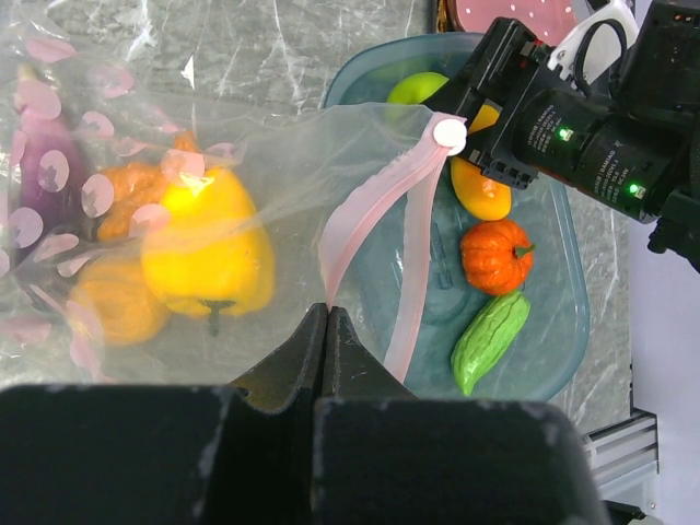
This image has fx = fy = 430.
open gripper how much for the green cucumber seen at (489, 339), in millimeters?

46 millimeters

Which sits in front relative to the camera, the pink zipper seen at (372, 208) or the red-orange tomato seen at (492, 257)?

The pink zipper

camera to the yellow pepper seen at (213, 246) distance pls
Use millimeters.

279 millimeters

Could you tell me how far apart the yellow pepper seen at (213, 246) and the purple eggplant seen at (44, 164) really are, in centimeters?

13.6 centimeters

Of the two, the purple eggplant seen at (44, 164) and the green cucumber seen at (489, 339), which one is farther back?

The green cucumber

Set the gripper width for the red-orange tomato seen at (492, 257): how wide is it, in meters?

0.075 meters

